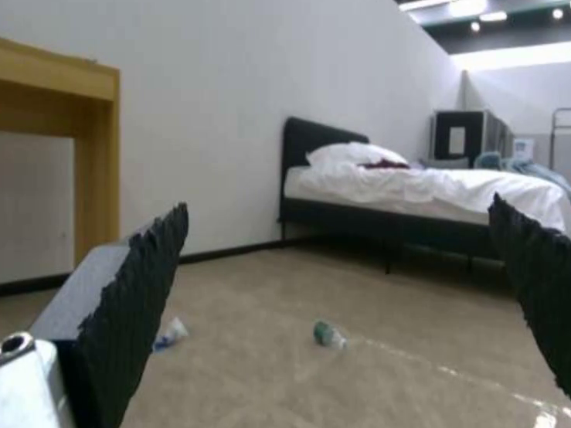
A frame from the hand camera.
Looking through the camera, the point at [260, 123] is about 295.7 centimeters away.
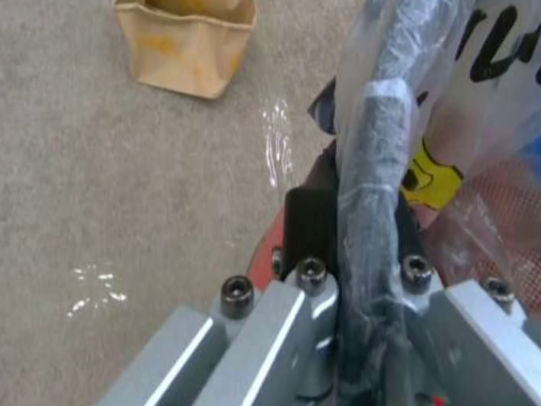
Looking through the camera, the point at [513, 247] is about 22.0 centimeters away.
